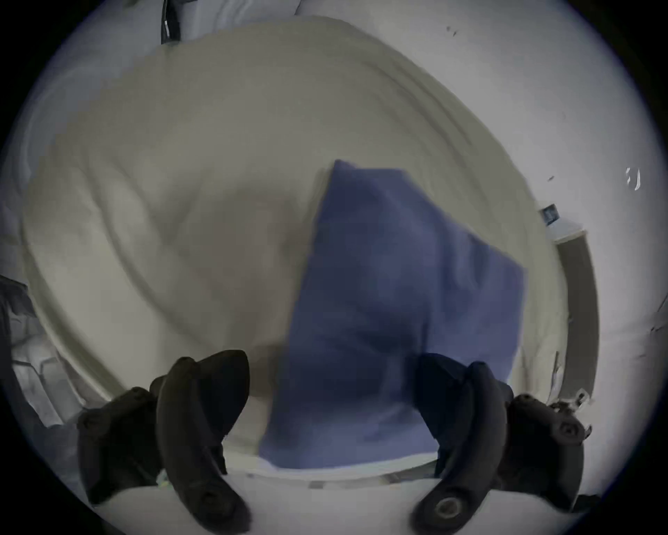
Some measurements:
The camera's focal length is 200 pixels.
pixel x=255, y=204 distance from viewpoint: 12.4 centimeters
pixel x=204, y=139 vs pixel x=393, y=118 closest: pixel x=204, y=139
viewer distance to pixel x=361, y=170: 15.8 centimeters
